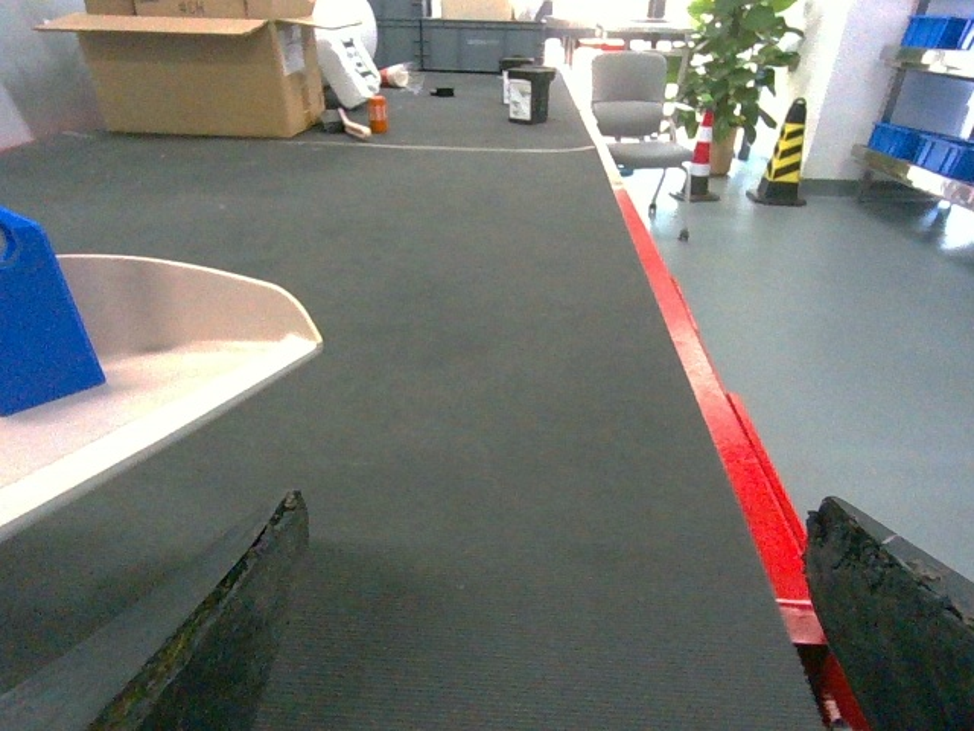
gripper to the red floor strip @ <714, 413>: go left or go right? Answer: right
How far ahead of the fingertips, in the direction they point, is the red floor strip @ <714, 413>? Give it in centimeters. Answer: about 35.8 centimeters
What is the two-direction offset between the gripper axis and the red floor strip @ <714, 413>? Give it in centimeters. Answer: right: 16.9 centimeters; down: 21.4 centimeters
